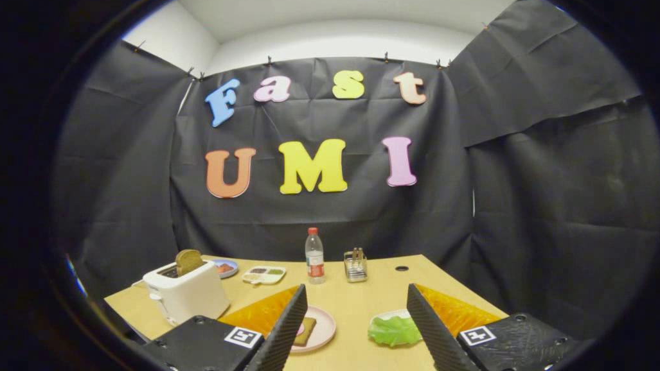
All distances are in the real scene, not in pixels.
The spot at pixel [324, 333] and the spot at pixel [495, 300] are 91.6 centimeters apart.
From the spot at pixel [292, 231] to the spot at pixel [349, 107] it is 83.4 centimeters.
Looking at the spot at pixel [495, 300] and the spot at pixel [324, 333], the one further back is the spot at pixel [495, 300].
